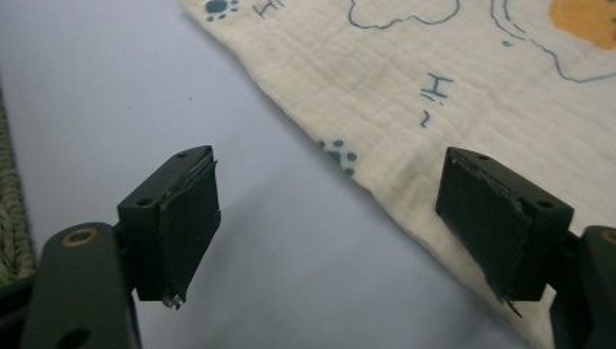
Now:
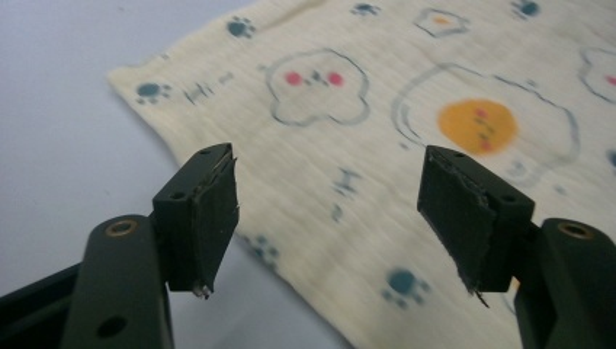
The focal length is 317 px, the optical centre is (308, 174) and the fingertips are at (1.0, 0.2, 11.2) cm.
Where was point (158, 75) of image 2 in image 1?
out of view
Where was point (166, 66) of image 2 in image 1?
out of view
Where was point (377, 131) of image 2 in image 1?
[471, 29]
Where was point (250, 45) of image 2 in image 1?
out of view
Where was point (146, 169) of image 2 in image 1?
[220, 82]
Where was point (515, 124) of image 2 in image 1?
out of view
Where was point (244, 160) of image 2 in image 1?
[319, 67]
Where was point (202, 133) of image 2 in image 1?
[273, 43]
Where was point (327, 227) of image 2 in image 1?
[413, 132]
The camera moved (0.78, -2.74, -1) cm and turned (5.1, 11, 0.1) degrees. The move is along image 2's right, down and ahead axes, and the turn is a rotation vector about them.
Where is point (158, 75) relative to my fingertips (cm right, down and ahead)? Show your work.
Same point in image 1: out of view, so can't triangulate
Depth by eye ≈ 17.1 cm
Right of the camera = (x − centre x) × depth / focal length = (158 − 308) × 17.1 / 317 = -8.1 cm
Down from the camera = (y − centre y) × depth / focal length = (75 − 174) × 17.1 / 317 = -5.3 cm
From the fingertips = (right, down, depth) − fingertips = (-8.1, -5.3, 17.1) − (1.0, 0.2, 11.2) = (-9.1, -5.5, 5.9) cm
Between the fingers? no
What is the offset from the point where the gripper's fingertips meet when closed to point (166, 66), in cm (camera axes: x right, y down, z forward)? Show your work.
Same point in image 1: out of view, so can't triangulate
Depth by eye ≈ 17.4 cm
Right of the camera = (x − centre x) × depth / focal length = (166 − 308) × 17.4 / 317 = -7.8 cm
Down from the camera = (y − centre y) × depth / focal length = (66 − 174) × 17.4 / 317 = -5.9 cm
From the fingertips = (right, down, depth) − fingertips = (-7.8, -5.9, 17.4) − (1.0, 0.2, 11.2) = (-8.8, -6.1, 6.2) cm
Between the fingers? no
